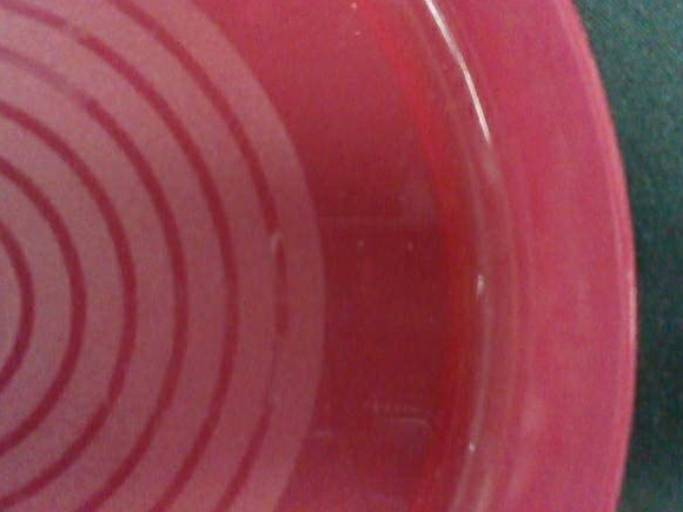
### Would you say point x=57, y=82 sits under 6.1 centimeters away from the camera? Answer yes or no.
No.

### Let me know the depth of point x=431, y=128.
Approximately 10 centimeters.

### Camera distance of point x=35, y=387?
Approximately 10 centimeters.

